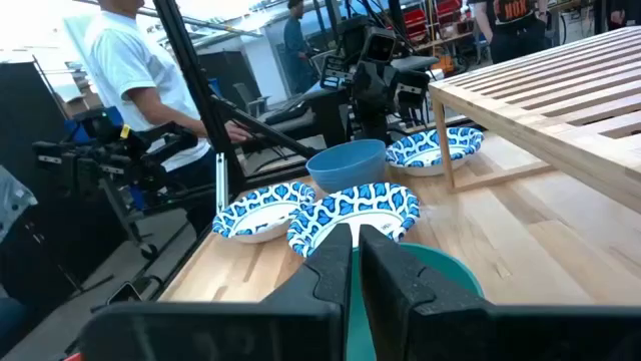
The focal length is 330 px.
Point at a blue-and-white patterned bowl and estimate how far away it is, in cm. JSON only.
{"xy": [379, 205], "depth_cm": 50.7}
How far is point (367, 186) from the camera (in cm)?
52.7
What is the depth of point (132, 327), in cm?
3.4
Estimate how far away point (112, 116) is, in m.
0.76
